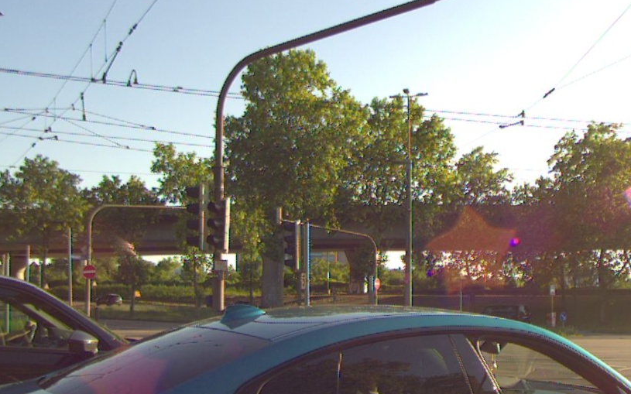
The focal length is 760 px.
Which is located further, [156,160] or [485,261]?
[485,261]

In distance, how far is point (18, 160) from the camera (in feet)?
249

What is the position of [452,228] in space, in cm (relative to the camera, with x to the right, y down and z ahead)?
(1397, 311, 7746)

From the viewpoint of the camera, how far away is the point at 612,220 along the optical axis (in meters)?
66.3

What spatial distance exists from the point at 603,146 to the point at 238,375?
71172mm

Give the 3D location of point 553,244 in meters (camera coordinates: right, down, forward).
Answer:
(22.37, 4.32, 70.79)

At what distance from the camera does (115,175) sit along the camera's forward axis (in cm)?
6039

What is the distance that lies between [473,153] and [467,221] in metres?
6.73

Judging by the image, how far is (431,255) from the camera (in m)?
78.3

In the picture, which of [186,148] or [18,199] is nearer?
[186,148]

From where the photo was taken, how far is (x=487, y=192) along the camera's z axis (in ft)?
253

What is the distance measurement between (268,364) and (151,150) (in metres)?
52.9

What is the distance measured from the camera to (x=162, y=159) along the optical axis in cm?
5481

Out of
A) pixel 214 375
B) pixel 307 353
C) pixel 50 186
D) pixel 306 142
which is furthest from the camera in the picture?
pixel 50 186

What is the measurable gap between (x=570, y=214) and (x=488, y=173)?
10.7 m

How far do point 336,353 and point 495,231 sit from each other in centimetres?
7669

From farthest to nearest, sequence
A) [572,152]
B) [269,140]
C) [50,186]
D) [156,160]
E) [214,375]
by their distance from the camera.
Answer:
[50,186] > [572,152] > [156,160] > [269,140] > [214,375]

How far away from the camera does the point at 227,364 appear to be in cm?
261

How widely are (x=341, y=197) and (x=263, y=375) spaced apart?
53.8 meters

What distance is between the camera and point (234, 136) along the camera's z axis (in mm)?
51440

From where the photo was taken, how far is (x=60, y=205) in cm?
7565

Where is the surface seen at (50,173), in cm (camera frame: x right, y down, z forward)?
(-2588, -206, 7642)

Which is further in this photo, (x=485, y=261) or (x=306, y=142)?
(x=485, y=261)
